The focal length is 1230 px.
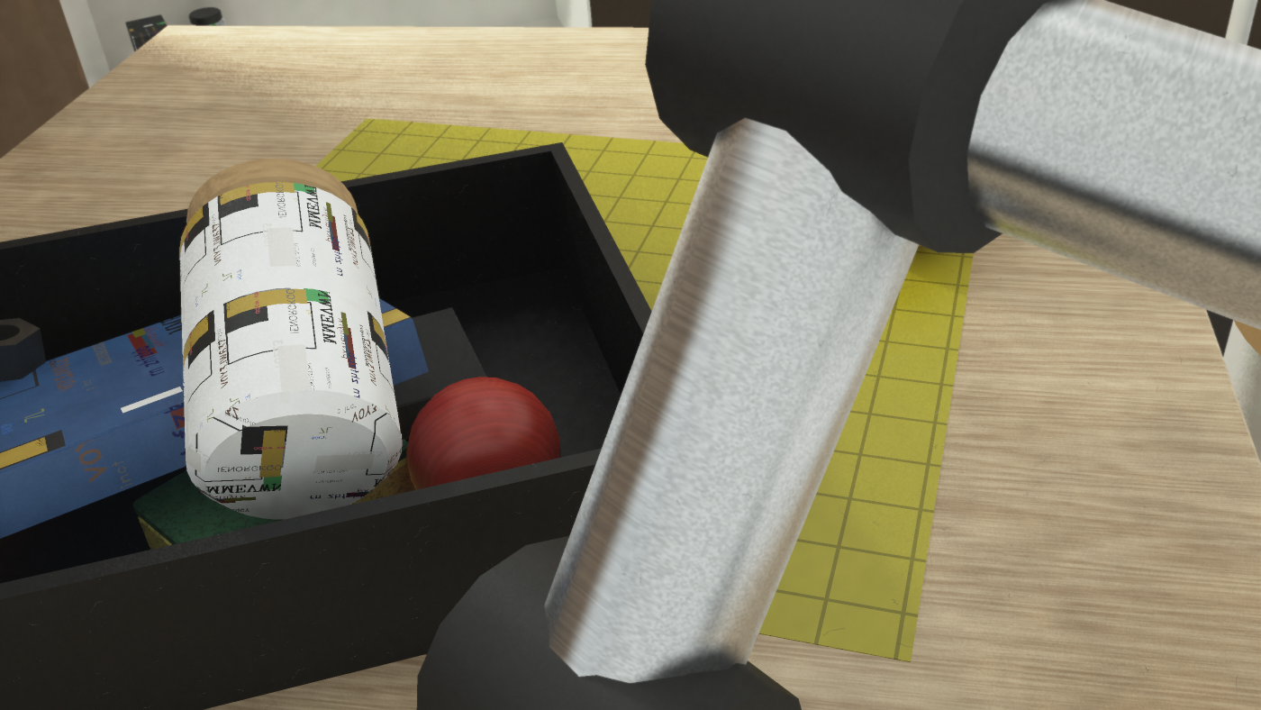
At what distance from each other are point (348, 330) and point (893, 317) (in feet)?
0.98

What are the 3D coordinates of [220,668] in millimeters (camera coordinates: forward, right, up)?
(448, -150, -114)

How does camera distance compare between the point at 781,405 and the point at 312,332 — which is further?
the point at 312,332

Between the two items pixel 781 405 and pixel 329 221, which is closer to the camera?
pixel 781 405

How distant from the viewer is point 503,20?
2.47 meters

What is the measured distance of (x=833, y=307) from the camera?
265mm

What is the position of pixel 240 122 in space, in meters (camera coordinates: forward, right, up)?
(0.887, -0.281, 0.168)

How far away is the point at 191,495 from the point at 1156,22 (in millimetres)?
400

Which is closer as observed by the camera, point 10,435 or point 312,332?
point 312,332

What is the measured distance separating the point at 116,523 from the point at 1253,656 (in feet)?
1.52

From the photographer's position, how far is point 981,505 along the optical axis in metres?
0.52

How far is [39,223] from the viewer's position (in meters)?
0.78

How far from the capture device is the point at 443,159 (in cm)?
81.7

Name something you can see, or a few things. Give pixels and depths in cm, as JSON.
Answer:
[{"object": "jar", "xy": [283, 344], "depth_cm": 44.0}]

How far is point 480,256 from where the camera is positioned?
672 millimetres

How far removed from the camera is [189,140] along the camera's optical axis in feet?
2.85

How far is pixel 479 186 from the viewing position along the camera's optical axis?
649 mm

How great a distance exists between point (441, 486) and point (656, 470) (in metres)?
0.18
